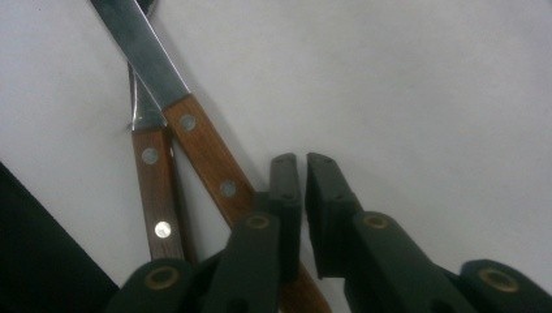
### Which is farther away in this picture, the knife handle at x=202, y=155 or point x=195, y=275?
the knife handle at x=202, y=155

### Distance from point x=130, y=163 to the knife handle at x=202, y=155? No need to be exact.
3 centimetres

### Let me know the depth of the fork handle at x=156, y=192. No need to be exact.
10 centimetres

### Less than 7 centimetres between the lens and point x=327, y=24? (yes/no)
no

